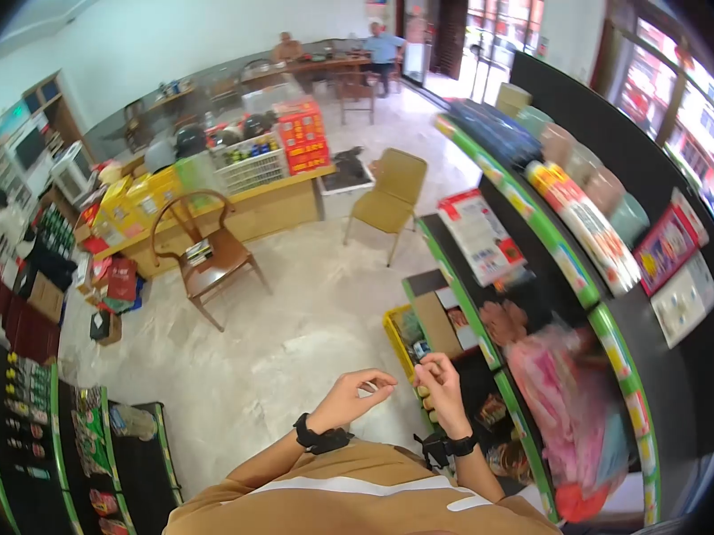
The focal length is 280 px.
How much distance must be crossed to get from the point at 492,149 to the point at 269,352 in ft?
5.304

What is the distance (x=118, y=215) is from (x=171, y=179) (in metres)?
0.465

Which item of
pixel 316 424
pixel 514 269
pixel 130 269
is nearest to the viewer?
pixel 316 424

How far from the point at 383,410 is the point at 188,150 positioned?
1.886m

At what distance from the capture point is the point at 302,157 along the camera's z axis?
1582 millimetres

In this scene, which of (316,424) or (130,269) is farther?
(130,269)

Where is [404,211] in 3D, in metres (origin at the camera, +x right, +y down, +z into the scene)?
(0.317, -0.372, 1.779)

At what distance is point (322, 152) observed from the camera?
5.253ft

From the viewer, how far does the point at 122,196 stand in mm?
1163

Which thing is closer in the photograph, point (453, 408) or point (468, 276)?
point (453, 408)

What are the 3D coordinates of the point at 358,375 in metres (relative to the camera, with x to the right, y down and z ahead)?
(0.004, 0.171, 0.411)

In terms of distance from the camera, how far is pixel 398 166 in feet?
5.497

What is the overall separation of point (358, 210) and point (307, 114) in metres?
0.716

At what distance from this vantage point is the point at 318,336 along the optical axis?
5.344 feet

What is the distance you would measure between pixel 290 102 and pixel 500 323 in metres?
1.704

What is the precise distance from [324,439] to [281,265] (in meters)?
1.565

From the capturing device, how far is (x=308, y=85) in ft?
10.801

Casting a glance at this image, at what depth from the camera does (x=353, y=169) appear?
2.195 meters

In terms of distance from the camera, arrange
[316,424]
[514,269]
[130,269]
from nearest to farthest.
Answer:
[316,424] < [514,269] < [130,269]

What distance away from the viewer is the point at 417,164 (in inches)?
66.90

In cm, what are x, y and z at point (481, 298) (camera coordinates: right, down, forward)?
(37.4, 9.0, 76.2)

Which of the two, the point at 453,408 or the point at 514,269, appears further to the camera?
the point at 514,269

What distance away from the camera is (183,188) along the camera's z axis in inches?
53.67
